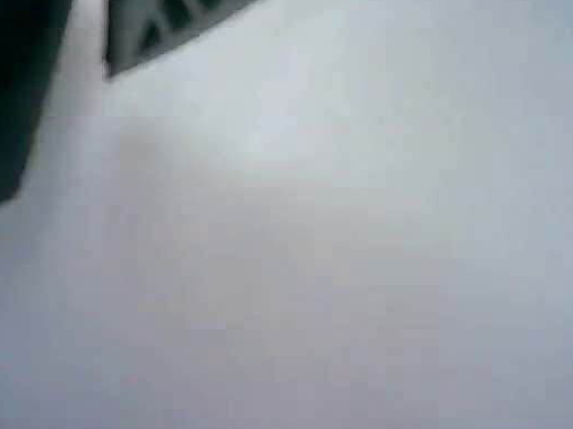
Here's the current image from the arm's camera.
Does the gap between the lens and the point at x=300, y=192 exceed 20 cm? Return a boolean.
False
Along the viewing direction, how far away is the point at x=456, y=67 (centimeters)?
14.2 cm.
What distance is the point at x=232, y=194 from the camera at (centimeters)?
Depth: 15.1 cm.
